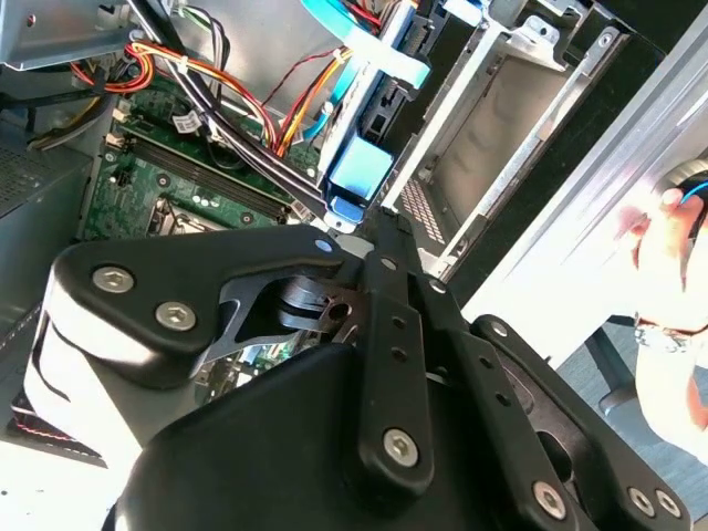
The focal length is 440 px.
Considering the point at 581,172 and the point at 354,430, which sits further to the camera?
the point at 581,172

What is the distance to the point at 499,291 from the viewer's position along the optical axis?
45.4 cm

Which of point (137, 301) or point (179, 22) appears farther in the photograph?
point (179, 22)

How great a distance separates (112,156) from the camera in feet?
1.15

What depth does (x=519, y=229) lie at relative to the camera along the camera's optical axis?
21.9 cm

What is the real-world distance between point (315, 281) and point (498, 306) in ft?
1.27

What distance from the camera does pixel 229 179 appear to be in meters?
0.36

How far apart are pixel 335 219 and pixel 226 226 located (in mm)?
188

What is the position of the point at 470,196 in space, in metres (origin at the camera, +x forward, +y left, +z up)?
(0.292, -0.079, 0.045)

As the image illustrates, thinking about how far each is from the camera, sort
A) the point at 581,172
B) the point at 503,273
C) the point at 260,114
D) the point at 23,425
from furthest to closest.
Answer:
the point at 503,273 > the point at 581,172 > the point at 23,425 > the point at 260,114

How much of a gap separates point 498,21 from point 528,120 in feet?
0.26

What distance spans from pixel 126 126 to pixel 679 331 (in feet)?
1.72

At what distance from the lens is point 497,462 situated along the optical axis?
0.07 m

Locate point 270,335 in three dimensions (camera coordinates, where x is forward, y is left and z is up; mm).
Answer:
(111, 21, -18)

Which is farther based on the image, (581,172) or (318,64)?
(581,172)

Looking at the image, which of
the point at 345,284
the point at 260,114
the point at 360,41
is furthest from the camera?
the point at 260,114

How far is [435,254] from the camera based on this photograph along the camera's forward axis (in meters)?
0.24

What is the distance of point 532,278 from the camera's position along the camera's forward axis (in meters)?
0.45

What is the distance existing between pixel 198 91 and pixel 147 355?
24.2cm

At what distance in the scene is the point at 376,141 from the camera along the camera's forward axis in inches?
8.49

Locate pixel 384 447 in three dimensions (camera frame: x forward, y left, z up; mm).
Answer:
(63, -5, -27)

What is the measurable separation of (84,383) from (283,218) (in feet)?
1.00

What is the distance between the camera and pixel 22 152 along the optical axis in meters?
0.32
